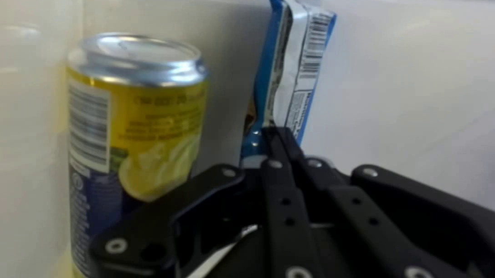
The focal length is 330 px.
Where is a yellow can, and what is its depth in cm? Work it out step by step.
Pixel: (138, 132)
Edge pixels: (68, 154), (198, 151)
Size in the image = sqrt((198 - 68)**2 + (154 - 151)**2) = 130 px
Physical size ~ 5.3 cm
Distance = focal length * physical size / size in the image = 330 * 5.3 / 130 = 13.5 cm
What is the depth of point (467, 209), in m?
0.100
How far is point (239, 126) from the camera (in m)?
0.205
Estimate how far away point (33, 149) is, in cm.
18.0
